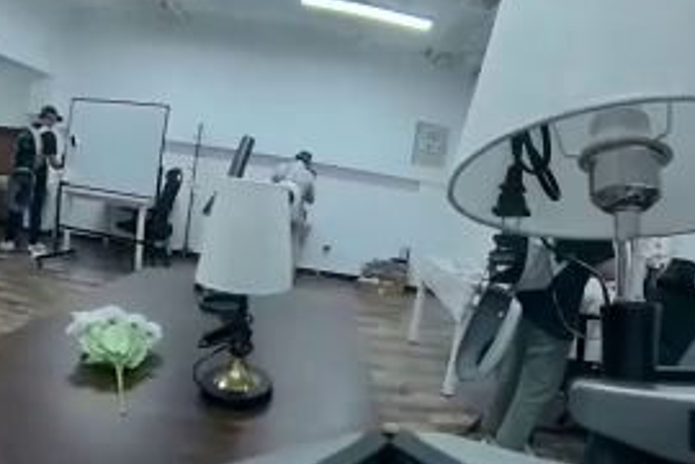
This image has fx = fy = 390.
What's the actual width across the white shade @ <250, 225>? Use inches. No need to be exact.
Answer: 5 in
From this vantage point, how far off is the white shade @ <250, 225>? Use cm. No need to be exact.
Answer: 55 cm
